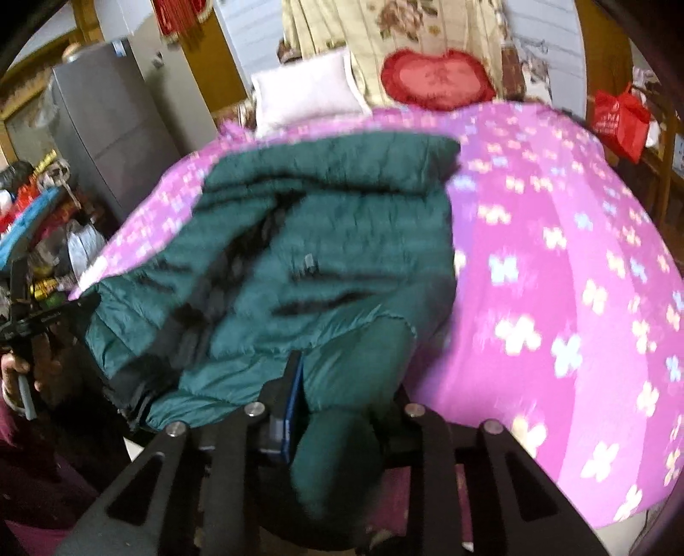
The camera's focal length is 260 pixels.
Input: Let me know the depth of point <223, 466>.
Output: 2.0 in
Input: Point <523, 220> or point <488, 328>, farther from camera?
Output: point <523, 220>
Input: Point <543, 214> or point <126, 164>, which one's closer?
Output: point <543, 214>
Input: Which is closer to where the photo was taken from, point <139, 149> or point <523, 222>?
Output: point <523, 222>
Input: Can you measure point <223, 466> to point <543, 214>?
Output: 16.1 in
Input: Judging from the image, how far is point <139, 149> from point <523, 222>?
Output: 68.2 in
